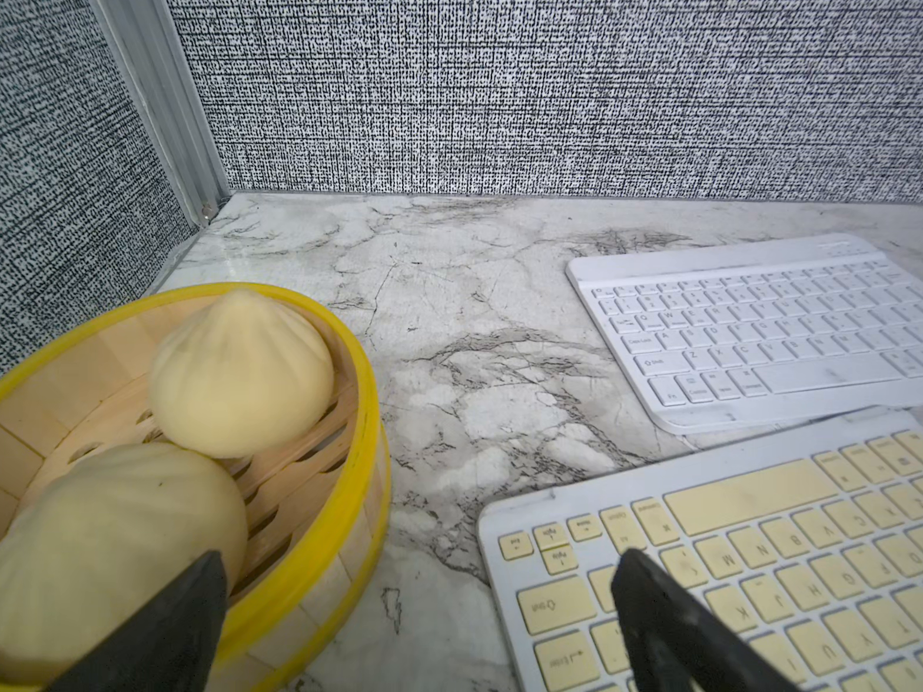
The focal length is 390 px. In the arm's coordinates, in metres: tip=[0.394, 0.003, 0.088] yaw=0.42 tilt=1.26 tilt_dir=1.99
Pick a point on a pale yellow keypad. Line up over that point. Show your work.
Pale yellow keypad: at (554, 605)
Where the gripper would land: (415, 645)
Gap right in the picture: about 0.055 m
Gap up in the picture: about 0.011 m
Picture right, in the arm's axes = (cos(yaw), sin(yaw)) = (cos(0.42), sin(0.42)) = (0.913, 0.408)
Picture up, in the arm's axes = (-sin(yaw), cos(yaw)) = (-0.408, 0.913)
Move = gap right * picture right + gap up * picture up = 0.055 * (0.913, 0.408) + 0.011 * (-0.408, 0.913) = (0.046, 0.032) m
New position = tip + move = (0.394, 0.003) + (0.046, 0.032) = (0.440, 0.035) m
Length of the move = sqrt(0.046^2 + 0.032^2) = 0.056 m
Lined up before moving (within 0.02 m)? 0.056 >= 0.02, so no
